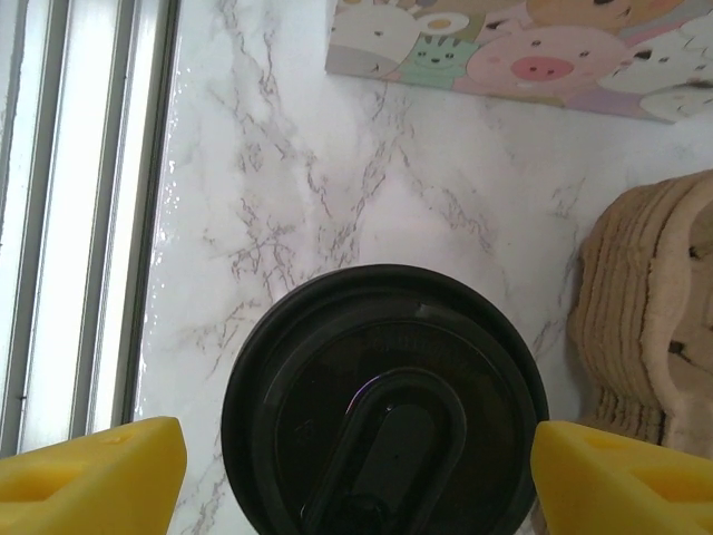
camera-to-takeout coffee at pixel (384, 401) distance:
10.5 cm
the spot at (427, 203) camera depth:
23.5 cm
farther object (the spot at (290, 203) | the spot at (665, 396)):
the spot at (290, 203)
est. distance the takeout coffee at pixel (384, 401) to the spot at (290, 203):
14.2 cm
proximity winner the spot at (521, 513) vs the spot at (49, 237):
the spot at (521, 513)
